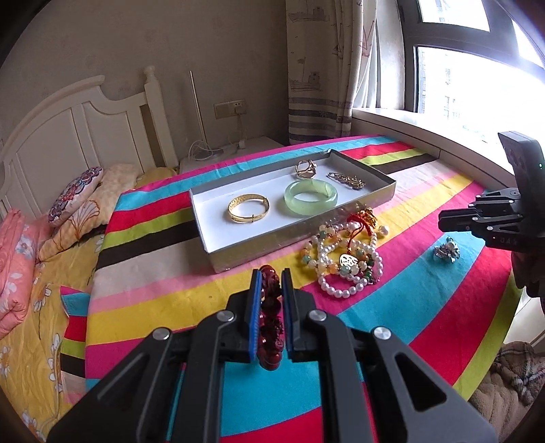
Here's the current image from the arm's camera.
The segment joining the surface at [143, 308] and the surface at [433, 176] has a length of 57 cm.
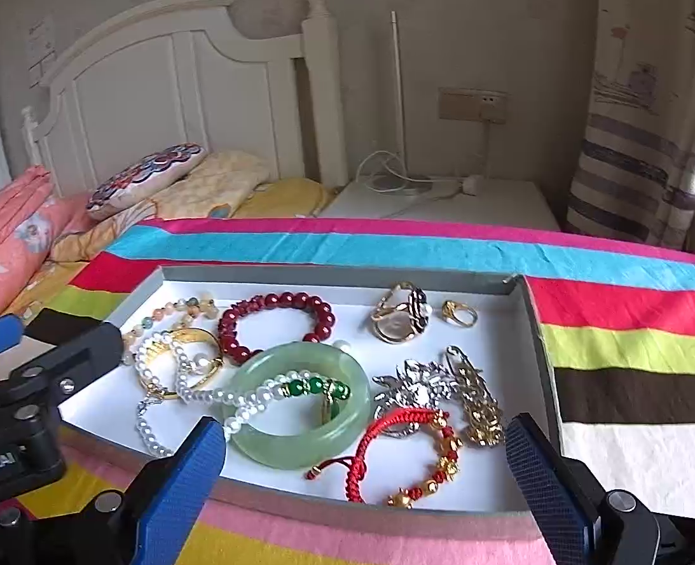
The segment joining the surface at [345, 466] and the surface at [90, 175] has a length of 168 cm.
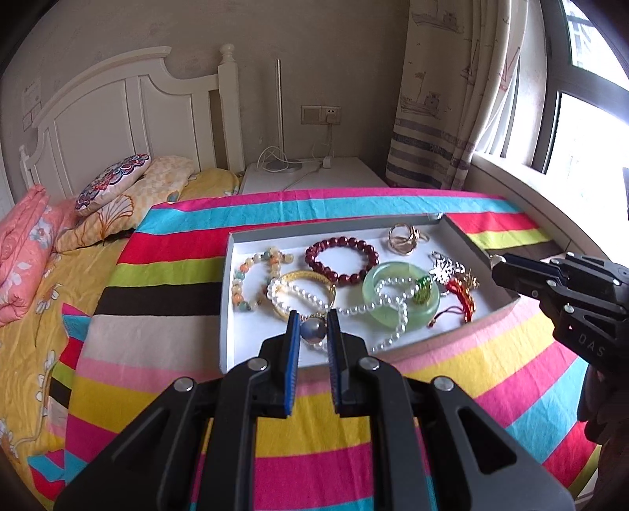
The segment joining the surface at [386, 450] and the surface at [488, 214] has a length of 50 cm.
